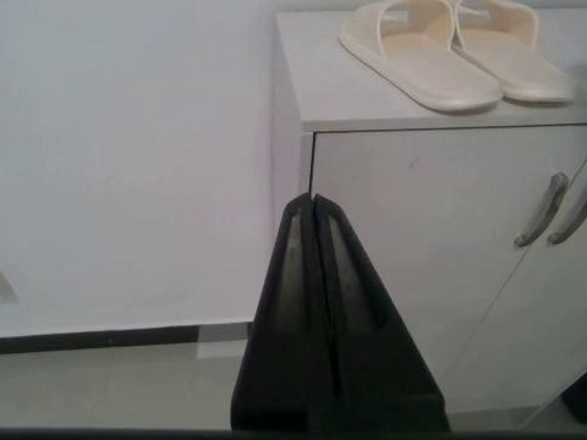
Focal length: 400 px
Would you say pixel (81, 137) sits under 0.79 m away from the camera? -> yep
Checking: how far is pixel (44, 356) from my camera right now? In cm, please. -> 79.7 cm
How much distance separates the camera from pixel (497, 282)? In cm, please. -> 42.4 cm
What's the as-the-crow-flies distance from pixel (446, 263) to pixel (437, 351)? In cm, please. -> 18.1 cm
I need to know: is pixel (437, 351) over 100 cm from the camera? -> nope
